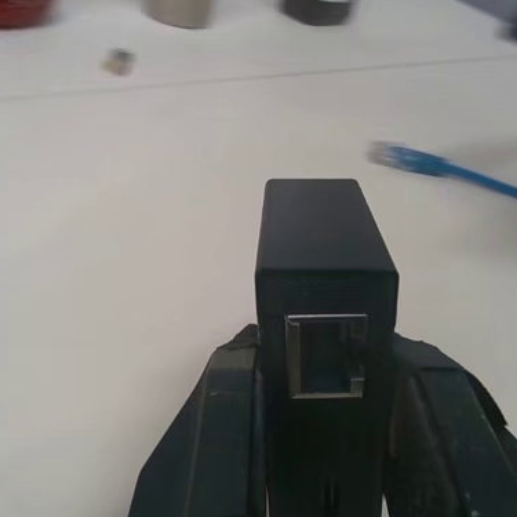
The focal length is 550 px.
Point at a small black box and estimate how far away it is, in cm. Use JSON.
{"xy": [326, 327], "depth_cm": 7.7}
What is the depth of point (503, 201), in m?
0.278
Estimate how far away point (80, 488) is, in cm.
12.2
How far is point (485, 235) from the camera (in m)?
0.250
